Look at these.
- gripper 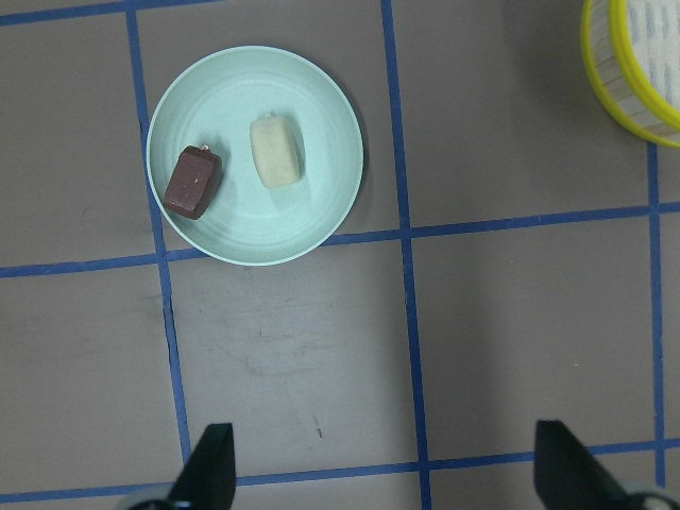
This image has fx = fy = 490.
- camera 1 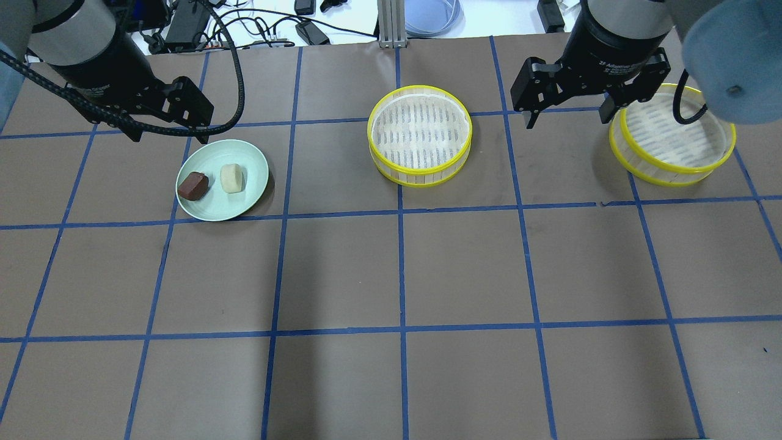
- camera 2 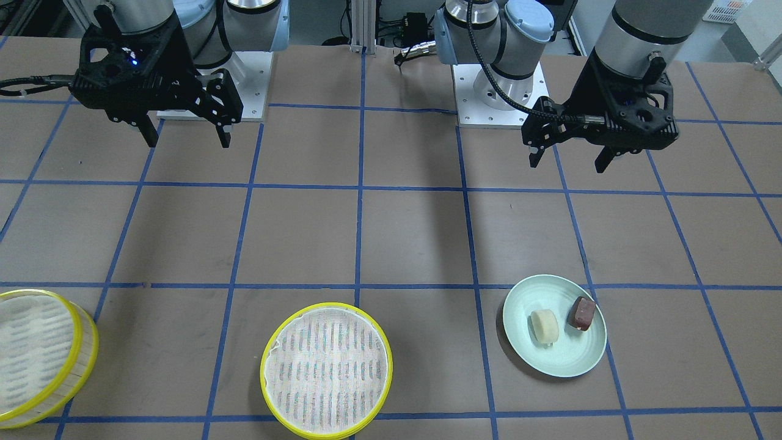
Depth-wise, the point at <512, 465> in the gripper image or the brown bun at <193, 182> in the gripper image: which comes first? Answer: The brown bun at <193, 182> in the gripper image.
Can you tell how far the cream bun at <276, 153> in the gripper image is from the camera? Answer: 43.3 centimetres.
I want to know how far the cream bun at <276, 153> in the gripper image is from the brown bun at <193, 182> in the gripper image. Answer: 7.8 centimetres.
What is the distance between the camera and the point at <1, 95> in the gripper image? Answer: 47.4 centimetres.
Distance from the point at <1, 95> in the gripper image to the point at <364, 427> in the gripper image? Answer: 48.5 centimetres.
